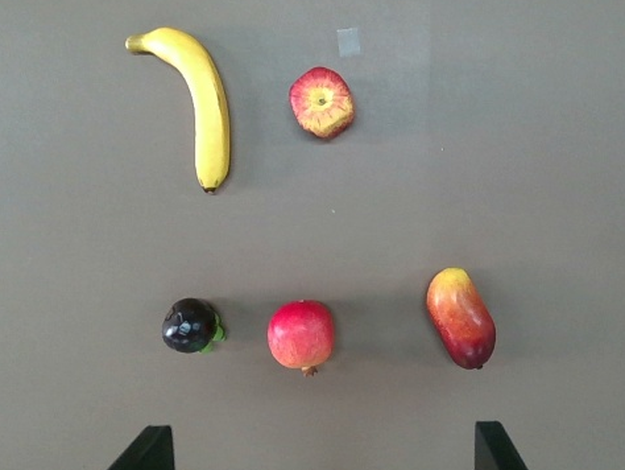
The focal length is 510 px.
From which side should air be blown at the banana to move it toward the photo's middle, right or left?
Left
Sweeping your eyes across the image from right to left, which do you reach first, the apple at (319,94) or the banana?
The apple
